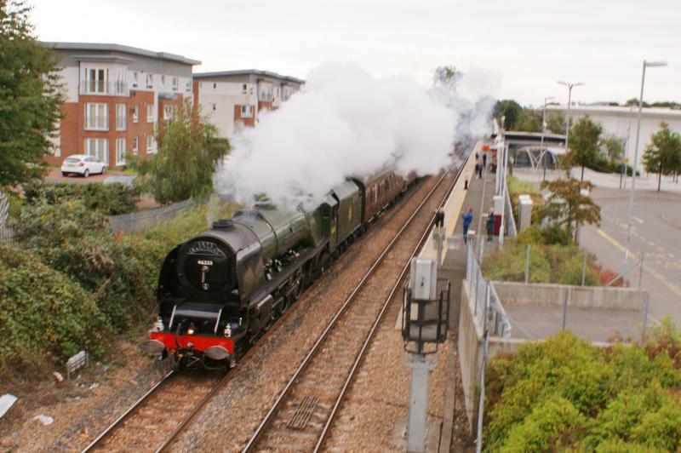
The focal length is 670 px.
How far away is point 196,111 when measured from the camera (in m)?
27.1

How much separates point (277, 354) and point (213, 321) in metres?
2.08

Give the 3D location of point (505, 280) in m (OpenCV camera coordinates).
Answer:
(4.05, 1.33, 16.48)

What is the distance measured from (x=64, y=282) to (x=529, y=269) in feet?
35.4

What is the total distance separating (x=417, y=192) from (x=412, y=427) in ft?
101

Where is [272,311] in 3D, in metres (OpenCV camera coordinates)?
(-1.63, 2.04, 16.12)

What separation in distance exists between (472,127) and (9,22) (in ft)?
68.9

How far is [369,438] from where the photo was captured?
36.5 ft

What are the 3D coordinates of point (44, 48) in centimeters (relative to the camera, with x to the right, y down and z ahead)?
(-990, -594, 2244)

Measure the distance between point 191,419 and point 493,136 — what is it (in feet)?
122

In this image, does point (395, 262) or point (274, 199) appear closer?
point (274, 199)

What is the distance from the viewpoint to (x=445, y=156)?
105 ft

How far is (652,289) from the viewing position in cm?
1939

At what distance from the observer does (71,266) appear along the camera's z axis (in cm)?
1522

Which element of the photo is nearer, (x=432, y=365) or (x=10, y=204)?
(x=432, y=365)

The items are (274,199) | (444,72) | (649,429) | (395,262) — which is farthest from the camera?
(444,72)

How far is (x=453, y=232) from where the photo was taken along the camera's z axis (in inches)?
960

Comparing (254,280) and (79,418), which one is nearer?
(79,418)

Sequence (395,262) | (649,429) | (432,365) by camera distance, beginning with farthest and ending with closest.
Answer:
1. (395,262)
2. (432,365)
3. (649,429)

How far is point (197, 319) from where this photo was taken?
13.2 m

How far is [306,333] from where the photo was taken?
16.1 metres

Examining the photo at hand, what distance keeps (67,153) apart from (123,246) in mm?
31476

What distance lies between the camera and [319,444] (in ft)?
34.7
